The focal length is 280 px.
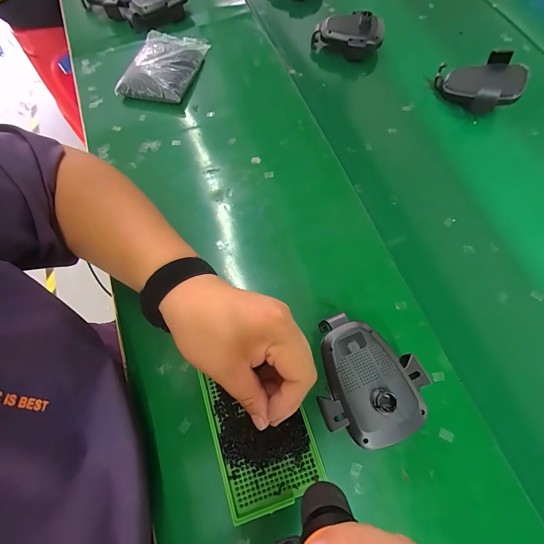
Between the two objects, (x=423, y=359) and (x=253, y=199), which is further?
(x=253, y=199)

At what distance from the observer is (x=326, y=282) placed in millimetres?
349

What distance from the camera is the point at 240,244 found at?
36.6 cm

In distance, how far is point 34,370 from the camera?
20.7 centimetres

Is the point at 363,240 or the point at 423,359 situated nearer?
the point at 423,359

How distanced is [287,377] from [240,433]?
116 millimetres

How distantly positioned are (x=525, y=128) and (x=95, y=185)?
22.56 inches

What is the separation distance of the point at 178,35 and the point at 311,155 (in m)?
0.343

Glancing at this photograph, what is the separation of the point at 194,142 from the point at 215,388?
347 millimetres

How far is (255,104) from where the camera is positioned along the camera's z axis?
0.443 meters

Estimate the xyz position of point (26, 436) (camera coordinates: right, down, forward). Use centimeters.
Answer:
(-16.6, 11.1, 19.2)

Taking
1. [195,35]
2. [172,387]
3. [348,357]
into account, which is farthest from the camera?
[195,35]

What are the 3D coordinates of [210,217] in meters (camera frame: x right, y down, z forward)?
(-0.082, -0.072, 0.376)

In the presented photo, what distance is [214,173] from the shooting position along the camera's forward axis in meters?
0.408

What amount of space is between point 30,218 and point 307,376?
0.259m

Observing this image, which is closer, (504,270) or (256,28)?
(504,270)

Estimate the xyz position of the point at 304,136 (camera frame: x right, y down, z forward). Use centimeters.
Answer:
(4.8, -20.3, 42.3)

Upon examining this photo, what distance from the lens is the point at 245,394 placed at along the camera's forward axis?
216mm

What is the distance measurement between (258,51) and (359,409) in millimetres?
563

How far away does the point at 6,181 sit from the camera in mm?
219

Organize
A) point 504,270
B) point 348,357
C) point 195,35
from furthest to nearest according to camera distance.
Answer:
point 195,35 > point 504,270 > point 348,357

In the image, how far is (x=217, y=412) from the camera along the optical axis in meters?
0.285

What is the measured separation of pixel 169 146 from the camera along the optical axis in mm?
429
